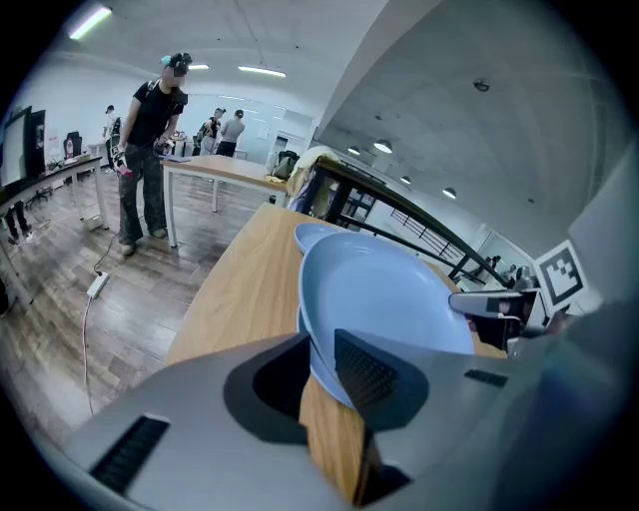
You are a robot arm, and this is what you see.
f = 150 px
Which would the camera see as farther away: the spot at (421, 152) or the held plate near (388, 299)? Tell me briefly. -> The spot at (421, 152) sits farther back.
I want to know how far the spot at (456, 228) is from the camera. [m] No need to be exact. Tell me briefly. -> Maybe 4.5 meters.
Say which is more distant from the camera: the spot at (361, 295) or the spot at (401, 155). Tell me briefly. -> The spot at (401, 155) lies farther out.
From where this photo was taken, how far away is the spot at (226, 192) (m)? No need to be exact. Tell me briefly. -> Roughly 2.5 meters from the viewpoint.
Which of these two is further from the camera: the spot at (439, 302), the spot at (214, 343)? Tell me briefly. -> The more distant is the spot at (439, 302).
